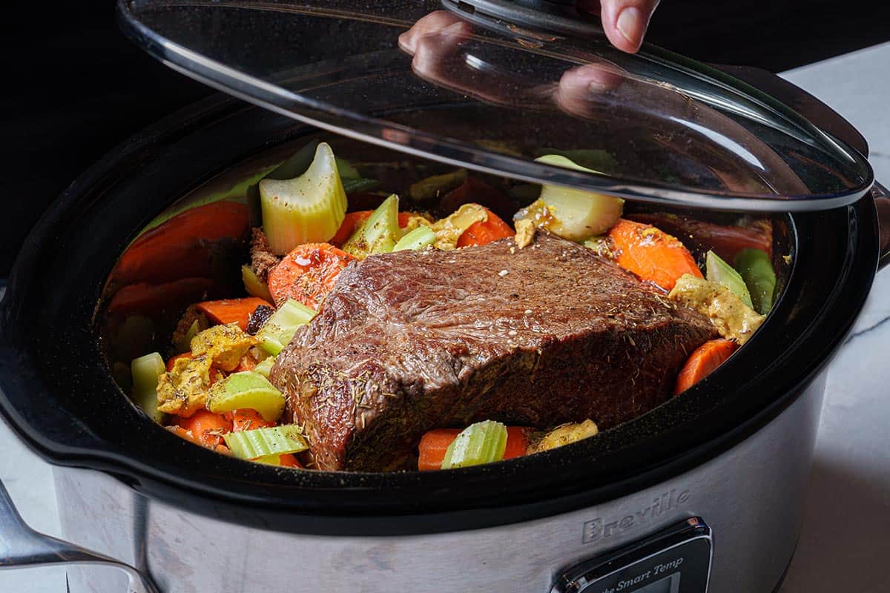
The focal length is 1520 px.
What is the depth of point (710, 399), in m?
0.546
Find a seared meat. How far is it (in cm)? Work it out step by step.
Pixel: (478, 348)
Opposite edges: (271, 379), (702, 316)
Apparent size = sqrt((702 - 271)**2 + (379 - 316)**2) = 436 px
Physical size ~ 17.8 cm
Distance from the camera = focal length * physical size / apparent size = 1520 * 17.8 / 436 = 62.1 cm
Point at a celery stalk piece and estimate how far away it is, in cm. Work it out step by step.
Pixel: (303, 204)
Opposite edges: (268, 247), (335, 161)
Apparent size = sqrt((335 - 268)**2 + (247 - 161)**2) = 109 px
Physical size ~ 5.0 cm
Distance from the camera = focal length * physical size / apparent size = 1520 * 5.0 / 109 = 69.7 cm
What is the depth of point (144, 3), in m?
0.574
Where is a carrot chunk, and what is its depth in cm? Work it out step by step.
Pixel: (446, 436)
Opposite edges: (418, 450), (528, 438)
Apparent size = sqrt((528 - 418)**2 + (450 - 438)**2) = 111 px
Physical size ~ 4.4 cm
Distance from the camera = focal length * physical size / apparent size = 1520 * 4.4 / 111 = 60.3 cm
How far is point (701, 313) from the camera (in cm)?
66.9
